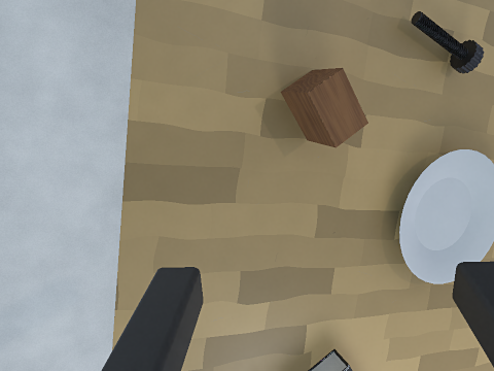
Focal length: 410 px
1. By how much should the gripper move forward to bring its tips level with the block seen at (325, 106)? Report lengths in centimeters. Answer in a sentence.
Along where the gripper points, the separation between its tips and the block seen at (325, 106) is 18.1 centimeters.
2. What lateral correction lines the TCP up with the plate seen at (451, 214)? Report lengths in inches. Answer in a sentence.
Centering the tool tip on the plate seen at (451, 214) calls for a sideways translation of 6.2 inches to the right.
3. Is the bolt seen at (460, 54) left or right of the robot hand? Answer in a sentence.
To line up with the bolt seen at (460, 54), the gripper must shift right.
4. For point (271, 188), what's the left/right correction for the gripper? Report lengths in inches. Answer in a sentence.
Compared with the fingertips, point (271, 188) sits off to the side by 1.1 inches to the left.
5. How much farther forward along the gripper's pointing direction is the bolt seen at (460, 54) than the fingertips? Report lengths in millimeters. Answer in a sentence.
The remaining forward travel before the fingers are even with the bolt seen at (460, 54) is 279 millimeters.
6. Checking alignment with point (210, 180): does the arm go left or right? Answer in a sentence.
Aligning the TCP with point (210, 180) requires a shift to the left.
